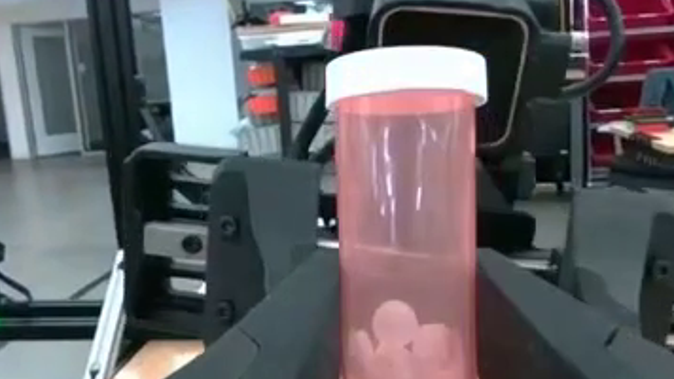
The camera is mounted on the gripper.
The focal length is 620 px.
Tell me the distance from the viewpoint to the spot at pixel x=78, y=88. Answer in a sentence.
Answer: The spot at pixel x=78, y=88 sits about 5.17 m away.
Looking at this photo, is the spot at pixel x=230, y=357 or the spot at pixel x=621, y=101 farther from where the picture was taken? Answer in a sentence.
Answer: I'd go with the spot at pixel x=621, y=101.
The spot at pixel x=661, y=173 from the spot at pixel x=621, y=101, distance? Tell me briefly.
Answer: Approximately 0.79 m.
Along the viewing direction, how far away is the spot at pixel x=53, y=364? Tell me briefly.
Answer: Roughly 2.55 m from the viewpoint.
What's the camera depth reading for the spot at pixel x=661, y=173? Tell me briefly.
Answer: About 3.02 m from the camera.
